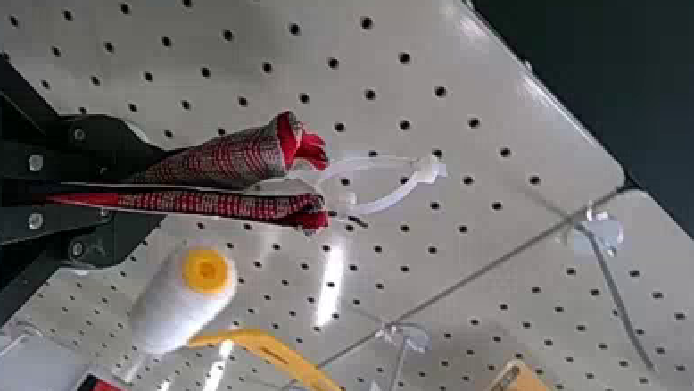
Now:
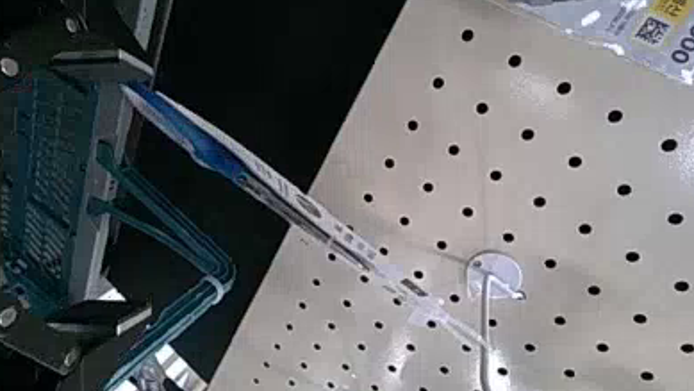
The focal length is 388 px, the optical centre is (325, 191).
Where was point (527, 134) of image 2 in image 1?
[128, 9]
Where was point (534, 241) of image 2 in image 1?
[152, 113]
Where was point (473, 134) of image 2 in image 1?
[80, 1]
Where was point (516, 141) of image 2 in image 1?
[117, 14]
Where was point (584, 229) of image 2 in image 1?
[190, 105]
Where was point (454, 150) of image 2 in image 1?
[70, 16]
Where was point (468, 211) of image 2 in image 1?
[96, 80]
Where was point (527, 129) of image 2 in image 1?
[123, 3]
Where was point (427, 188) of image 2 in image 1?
[59, 53]
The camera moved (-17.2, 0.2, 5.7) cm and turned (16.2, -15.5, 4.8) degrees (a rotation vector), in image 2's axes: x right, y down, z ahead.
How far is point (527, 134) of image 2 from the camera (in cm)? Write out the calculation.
Match in image 1: (128, 9)
Lens distortion: small
With the camera's turn undone = (128, 9) rotated by (-16.2, 15.5, -4.8) degrees = (249, 150)
Shift in x = 249 - 527 = -278 px
Pixels from centre = 249 - 325 = -76 px
Depth = (focal length * move right - pixels from centre * move ahead) / shift = (388 * (-17.2) - (-76) * 5.7) / (-278) = (-6673.6 - (-433.2)) / (-278) = -6240.4 / (-278) = 22.4 cm
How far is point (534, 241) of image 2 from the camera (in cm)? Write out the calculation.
Match in image 1: (152, 113)
Lens distortion: small
With the camera's turn undone = (152, 113) rotated by (-16.2, 15.5, -4.8) degrees = (268, 235)
Shift in x = 268 - 534 = -266 px
Pixels from centre = 268 - 325 = -57 px
Depth = (focal length * move right - pixels from centre * move ahead) / shift = (388 * (-17.2) - (-57) * 5.7) / (-266) = (-6673.6 - (-324.9)) / (-266) = -6348.7 / (-266) = 23.9 cm
